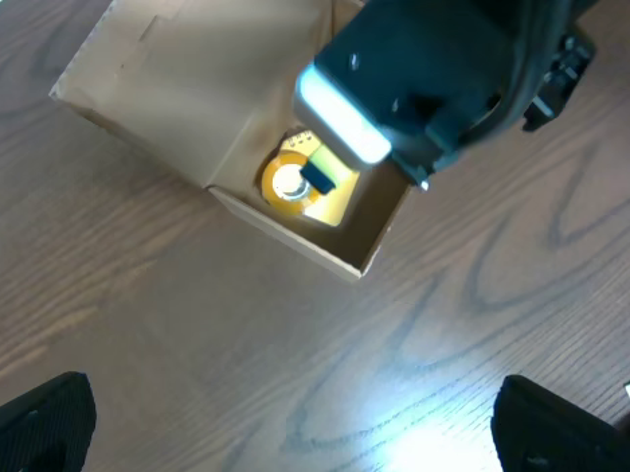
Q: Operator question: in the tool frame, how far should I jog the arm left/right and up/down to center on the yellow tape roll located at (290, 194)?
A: 0.1 centimetres to the right, 6.4 centimetres down
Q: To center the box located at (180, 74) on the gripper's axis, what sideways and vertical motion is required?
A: 9.0 centimetres to the left, 3.9 centimetres up
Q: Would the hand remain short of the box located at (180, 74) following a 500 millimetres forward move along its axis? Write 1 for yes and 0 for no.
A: 0
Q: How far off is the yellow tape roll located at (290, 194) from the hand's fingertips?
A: 31.4 centimetres
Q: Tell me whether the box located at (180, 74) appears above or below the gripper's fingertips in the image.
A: above
